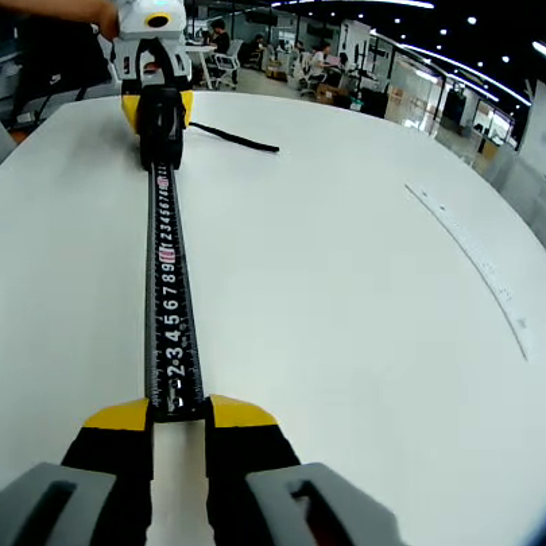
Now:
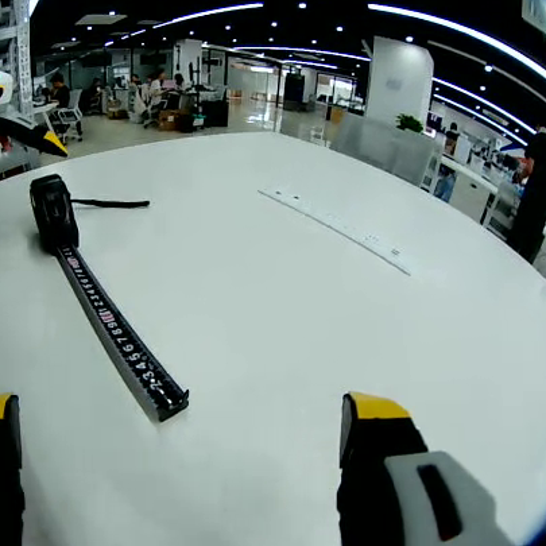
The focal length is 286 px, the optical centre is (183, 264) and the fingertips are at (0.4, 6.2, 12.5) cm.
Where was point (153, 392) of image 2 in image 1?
[165, 379]
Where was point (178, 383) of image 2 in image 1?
[203, 383]
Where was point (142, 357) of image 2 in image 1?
[180, 325]
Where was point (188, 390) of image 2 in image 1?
[210, 397]
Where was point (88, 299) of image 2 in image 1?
[155, 228]
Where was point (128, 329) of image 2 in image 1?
[184, 281]
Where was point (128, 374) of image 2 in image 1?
[151, 338]
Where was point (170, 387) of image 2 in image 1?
[191, 384]
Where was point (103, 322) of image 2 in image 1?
[157, 261]
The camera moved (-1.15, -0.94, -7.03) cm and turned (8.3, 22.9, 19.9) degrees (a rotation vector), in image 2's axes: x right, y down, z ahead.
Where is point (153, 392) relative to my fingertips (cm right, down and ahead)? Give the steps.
In image 1: (165, 379)
Lens distortion: too large to triangulate
Depth by eye ≈ 17.6 cm
Right of the camera ≈ -2.0 cm
Down from the camera ≈ 8.5 cm
Offset = (right, down, depth) − fingertips = (-2.0, 8.5, 17.6) − (0.4, 6.2, 12.5) = (-2.4, 2.3, 5.1) cm
Would the fingertips close on that exact spot? no
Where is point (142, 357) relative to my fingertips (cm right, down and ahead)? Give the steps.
In image 1: (180, 325)
Lens distortion: small
Corrected for the turn = (180, 325) rotated by (-8.3, -22.9, -19.9) degrees = (91, 394)
Disparity in x = 91 − 142 = -51 px
Pixels from centre = 91 − 183 = -92 px
Depth = (focal length × move right − pixels from centre × move ahead) ÷ disparity = (286 × (-1.15) − (-92) × (-7.03)) ÷ (-51) = (-328.9 − 646.76) ÷ (-51) = -975.66 ÷ (-51) = 19.1 cm
Right of the camera ≈ -2.9 cm
Down from the camera ≈ 6.5 cm
Offset = (right, down, depth) − fingertips = (-2.9, 6.5, 19.1) − (0.4, 6.2, 12.5) = (-3.3, 0.3, 6.6) cm
Would the fingertips close on that exact spot? no
